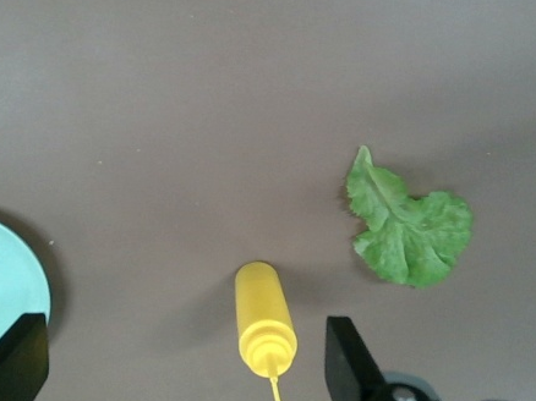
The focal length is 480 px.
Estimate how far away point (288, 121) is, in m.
0.49
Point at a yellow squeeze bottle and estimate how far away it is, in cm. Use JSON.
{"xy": [266, 335], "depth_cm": 38.0}
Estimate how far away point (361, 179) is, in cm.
49.7
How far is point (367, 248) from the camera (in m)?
0.51
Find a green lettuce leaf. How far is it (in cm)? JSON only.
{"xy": [413, 241], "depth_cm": 50.4}
